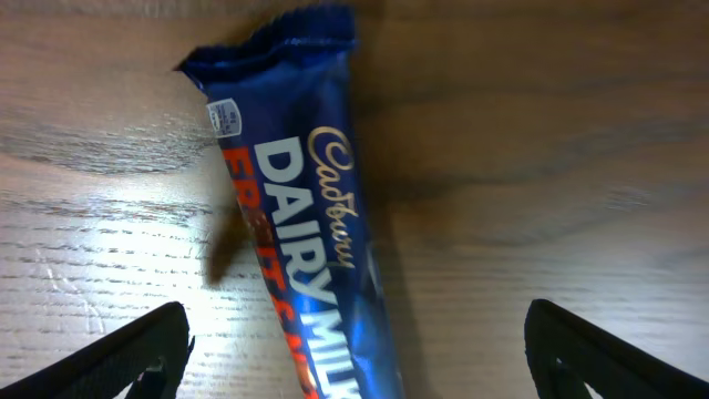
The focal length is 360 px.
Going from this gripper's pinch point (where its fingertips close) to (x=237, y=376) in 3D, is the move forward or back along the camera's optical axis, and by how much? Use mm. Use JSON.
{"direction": "forward", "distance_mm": 24}

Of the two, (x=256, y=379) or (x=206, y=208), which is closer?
(x=206, y=208)

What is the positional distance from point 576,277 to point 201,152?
0.121m

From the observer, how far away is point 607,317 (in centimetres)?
12.3

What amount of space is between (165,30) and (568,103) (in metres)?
0.104

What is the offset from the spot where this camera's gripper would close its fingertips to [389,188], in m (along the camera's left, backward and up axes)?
(-0.011, -0.006, 0.037)

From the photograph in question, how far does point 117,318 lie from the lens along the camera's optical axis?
0.108 meters

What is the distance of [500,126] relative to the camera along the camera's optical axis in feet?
0.320

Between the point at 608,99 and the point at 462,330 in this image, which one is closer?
the point at 608,99

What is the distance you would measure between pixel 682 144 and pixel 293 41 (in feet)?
0.374

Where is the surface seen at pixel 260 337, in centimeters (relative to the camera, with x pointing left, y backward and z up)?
(2.9, -11.5, -4.5)

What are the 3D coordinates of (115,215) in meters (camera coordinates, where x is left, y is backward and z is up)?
(0.064, -0.098, -0.005)

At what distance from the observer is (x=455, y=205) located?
10.4cm

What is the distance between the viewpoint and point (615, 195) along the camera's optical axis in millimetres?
107

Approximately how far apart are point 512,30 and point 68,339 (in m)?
0.155

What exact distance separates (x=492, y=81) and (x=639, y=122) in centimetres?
4.6

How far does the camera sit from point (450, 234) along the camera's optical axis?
107mm

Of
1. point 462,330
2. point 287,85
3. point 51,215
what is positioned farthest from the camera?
point 462,330

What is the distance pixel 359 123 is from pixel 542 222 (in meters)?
0.064

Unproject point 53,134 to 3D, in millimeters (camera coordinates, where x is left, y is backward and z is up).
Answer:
(75, -89, 16)

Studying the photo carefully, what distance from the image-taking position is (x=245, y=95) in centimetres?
7.3

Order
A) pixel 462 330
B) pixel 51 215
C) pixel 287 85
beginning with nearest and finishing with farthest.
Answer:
pixel 287 85
pixel 51 215
pixel 462 330

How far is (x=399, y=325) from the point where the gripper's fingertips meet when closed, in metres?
0.028

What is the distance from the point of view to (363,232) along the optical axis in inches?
3.42

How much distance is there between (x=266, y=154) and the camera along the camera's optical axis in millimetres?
76

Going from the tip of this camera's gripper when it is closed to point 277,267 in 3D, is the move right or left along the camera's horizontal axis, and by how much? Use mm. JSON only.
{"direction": "left", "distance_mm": 17}

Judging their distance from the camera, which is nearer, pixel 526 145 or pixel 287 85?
pixel 287 85
